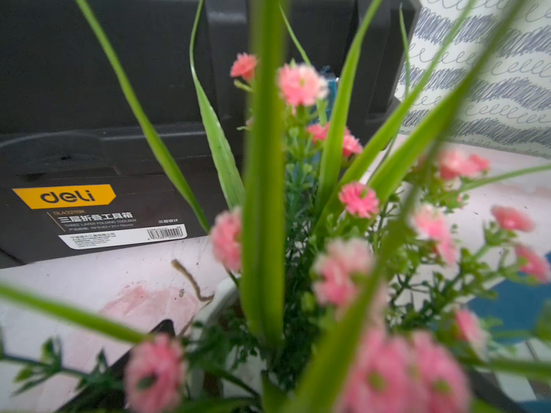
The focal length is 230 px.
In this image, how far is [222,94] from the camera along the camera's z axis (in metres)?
0.115

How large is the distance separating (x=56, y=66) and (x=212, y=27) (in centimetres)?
6.9

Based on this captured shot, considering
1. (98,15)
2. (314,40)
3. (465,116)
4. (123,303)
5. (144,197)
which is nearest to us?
(98,15)

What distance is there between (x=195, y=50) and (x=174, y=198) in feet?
0.312

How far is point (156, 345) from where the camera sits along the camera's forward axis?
0.064 metres

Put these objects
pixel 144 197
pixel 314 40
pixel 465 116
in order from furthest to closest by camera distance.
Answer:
pixel 465 116 > pixel 144 197 > pixel 314 40

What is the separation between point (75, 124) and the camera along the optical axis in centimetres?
12.1

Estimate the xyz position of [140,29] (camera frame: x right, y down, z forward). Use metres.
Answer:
(-0.056, -0.069, 0.098)

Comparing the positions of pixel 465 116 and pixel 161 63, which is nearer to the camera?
pixel 161 63

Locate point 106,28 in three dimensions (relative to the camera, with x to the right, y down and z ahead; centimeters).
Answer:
(-6.8, -6.8, 9.7)

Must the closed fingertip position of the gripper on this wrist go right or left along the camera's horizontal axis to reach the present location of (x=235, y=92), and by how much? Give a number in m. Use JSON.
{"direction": "left", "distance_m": 0.026}

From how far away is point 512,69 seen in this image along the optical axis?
285 mm

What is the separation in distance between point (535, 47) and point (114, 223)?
1.620 ft

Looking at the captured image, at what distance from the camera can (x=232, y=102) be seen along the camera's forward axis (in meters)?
0.118

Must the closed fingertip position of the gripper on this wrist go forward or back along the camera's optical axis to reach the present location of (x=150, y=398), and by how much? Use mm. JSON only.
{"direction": "back", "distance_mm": 39}

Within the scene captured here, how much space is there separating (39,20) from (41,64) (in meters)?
0.017

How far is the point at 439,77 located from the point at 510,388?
0.341 metres

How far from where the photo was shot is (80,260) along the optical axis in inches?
8.08

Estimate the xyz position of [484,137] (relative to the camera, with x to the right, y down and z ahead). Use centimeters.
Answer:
(34.0, -10.5, 35.3)

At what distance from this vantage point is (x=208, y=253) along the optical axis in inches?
8.29

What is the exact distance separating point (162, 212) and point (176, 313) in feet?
0.235

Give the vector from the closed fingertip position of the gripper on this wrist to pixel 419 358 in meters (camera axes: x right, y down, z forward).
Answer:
(0.026, -0.017, -0.046)

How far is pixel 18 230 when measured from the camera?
165mm

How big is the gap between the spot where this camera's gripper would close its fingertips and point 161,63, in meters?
0.125

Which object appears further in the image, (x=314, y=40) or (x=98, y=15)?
(x=314, y=40)

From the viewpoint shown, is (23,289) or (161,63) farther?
(23,289)

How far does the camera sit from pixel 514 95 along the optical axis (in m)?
0.304
